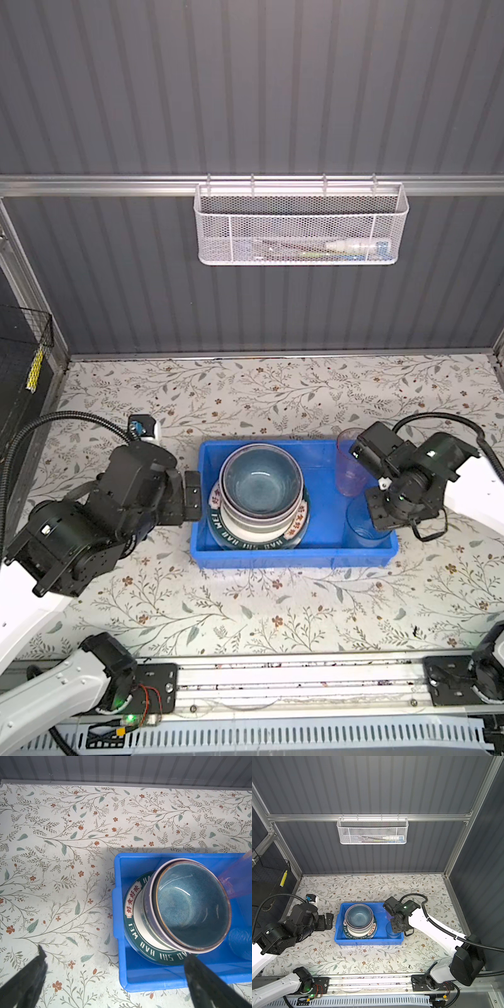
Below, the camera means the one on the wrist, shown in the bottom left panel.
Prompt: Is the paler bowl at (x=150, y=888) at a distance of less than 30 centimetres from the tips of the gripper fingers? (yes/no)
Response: yes

